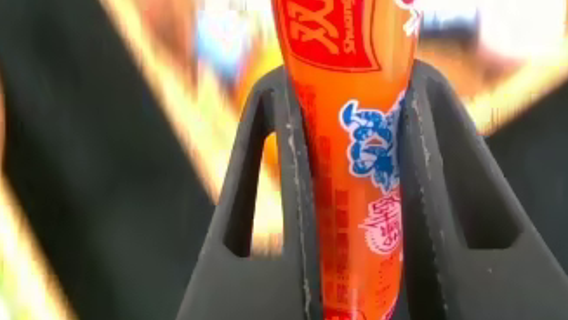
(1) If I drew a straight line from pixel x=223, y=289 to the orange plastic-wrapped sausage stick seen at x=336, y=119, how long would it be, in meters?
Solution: Roughly 0.039 m
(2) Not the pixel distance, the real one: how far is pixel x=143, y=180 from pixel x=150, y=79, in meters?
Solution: Roughly 0.056 m
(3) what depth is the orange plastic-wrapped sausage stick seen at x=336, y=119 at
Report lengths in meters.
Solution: Roughly 0.105 m
